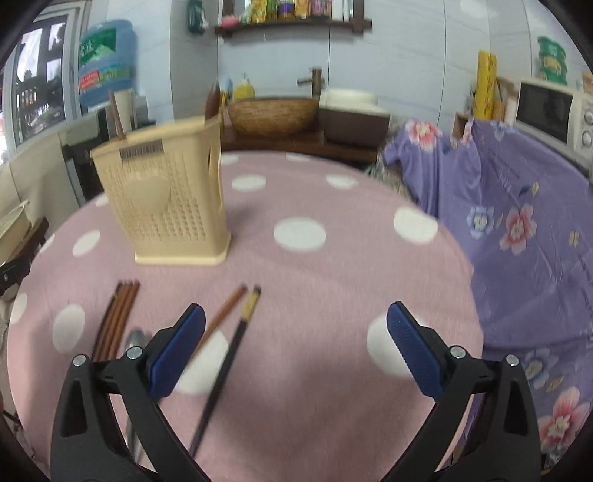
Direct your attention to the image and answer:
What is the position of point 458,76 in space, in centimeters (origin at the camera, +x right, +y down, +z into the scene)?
(84.6, -84.7, 71.3)

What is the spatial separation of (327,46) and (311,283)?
3.758ft

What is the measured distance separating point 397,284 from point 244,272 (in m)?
0.17

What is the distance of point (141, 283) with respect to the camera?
0.23 meters

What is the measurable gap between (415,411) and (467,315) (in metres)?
0.13

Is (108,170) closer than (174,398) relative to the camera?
No

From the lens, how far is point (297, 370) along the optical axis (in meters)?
0.16

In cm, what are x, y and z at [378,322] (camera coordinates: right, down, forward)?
(7.9, 7.8, 19.7)

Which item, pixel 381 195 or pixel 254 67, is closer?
pixel 381 195

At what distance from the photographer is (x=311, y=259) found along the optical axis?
26.6 cm

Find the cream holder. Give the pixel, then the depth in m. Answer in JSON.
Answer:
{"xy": [166, 192], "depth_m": 0.195}

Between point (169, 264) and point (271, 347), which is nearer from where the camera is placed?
point (271, 347)

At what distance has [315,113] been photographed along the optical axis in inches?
30.19

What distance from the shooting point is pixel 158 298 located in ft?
0.69

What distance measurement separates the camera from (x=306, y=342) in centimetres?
18.2

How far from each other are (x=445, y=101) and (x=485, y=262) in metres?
0.86

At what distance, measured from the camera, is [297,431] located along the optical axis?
120mm

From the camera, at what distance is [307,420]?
127mm
